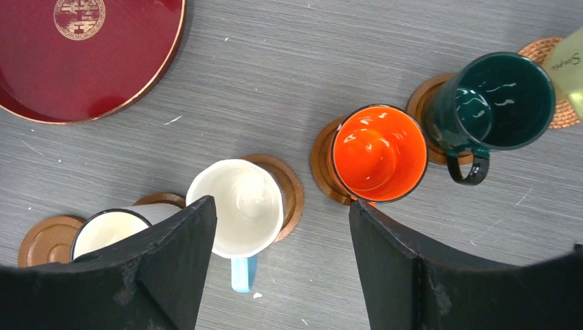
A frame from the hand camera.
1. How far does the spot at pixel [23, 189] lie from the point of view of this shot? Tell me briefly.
From where the picture was taken, the spot at pixel [23, 189] is about 385 millimetres away.
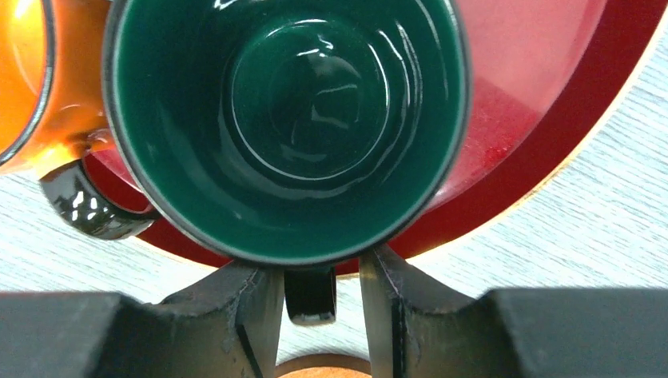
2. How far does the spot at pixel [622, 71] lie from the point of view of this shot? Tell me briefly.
From where the picture was taken, the spot at pixel [622, 71] is about 140 millimetres away.
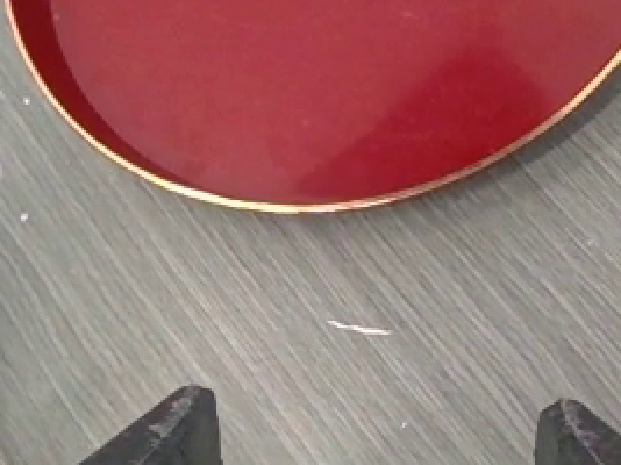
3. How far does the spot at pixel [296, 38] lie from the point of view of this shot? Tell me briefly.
From where the picture was taken, the spot at pixel [296, 38] is about 439 millimetres away.
